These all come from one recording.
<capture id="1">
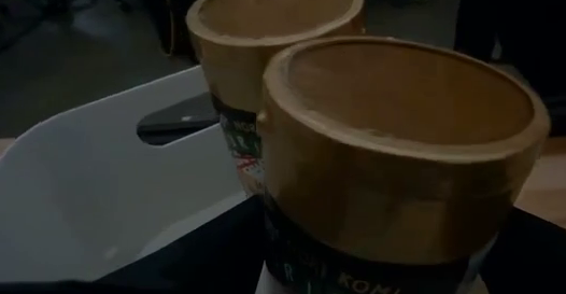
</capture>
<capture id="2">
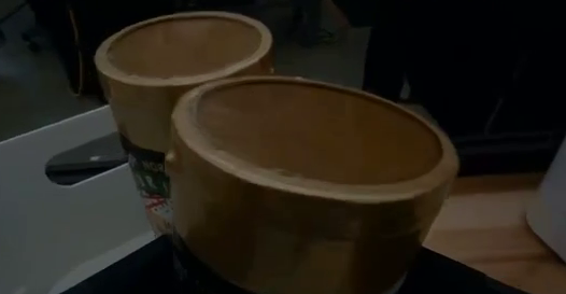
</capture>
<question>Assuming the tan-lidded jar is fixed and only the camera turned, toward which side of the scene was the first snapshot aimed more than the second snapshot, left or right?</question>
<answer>left</answer>
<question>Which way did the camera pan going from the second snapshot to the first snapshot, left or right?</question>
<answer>left</answer>
